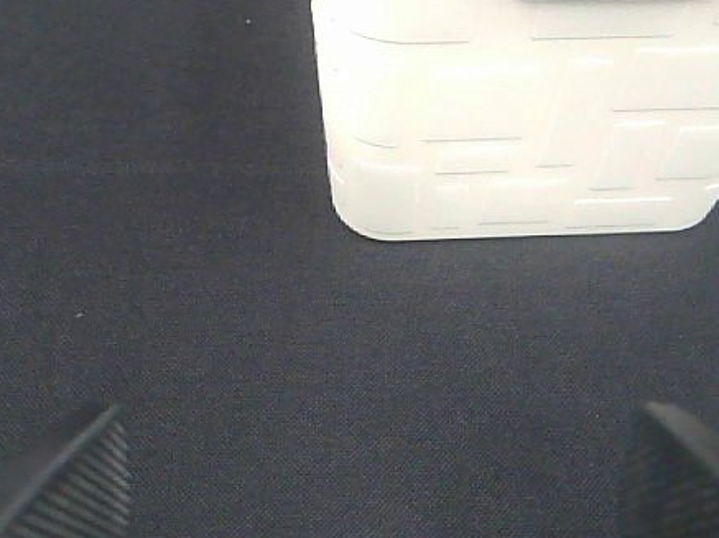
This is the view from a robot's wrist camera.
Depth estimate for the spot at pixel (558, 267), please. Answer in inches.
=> 16.0 in
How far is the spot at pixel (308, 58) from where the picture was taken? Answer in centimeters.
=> 49.5 cm
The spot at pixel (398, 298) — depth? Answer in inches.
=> 15.5 in
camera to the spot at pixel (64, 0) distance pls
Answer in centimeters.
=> 51.8 cm
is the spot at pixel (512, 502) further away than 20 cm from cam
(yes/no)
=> yes
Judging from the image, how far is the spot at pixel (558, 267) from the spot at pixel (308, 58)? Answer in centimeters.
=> 20.1 cm
